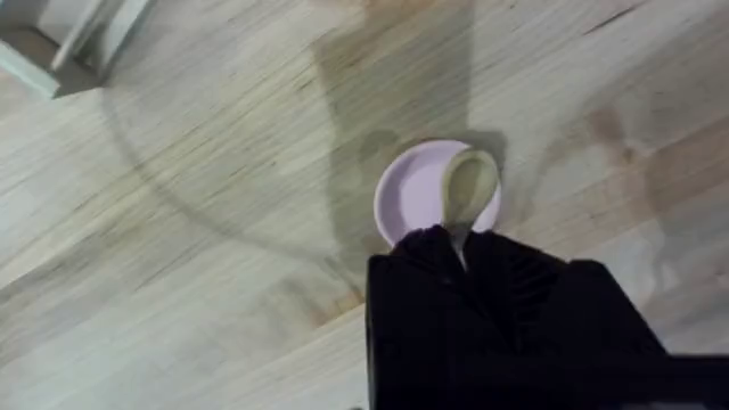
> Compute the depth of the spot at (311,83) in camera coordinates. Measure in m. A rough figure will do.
0.23 m
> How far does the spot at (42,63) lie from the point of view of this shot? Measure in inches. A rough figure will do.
7 in
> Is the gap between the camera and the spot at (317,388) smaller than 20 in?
yep
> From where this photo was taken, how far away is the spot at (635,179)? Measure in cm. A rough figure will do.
27 cm
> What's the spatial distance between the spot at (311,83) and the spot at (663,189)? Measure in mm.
237 mm
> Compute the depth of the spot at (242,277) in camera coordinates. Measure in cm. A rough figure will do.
28 cm
